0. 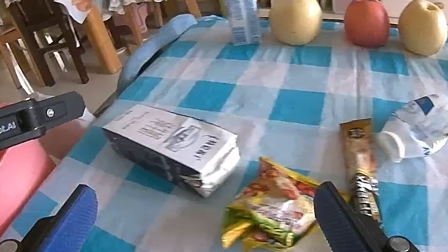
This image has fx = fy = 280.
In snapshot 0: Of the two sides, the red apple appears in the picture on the right.
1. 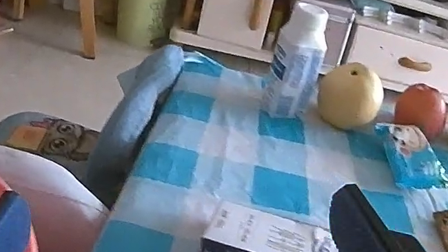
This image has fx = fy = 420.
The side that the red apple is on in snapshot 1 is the right.
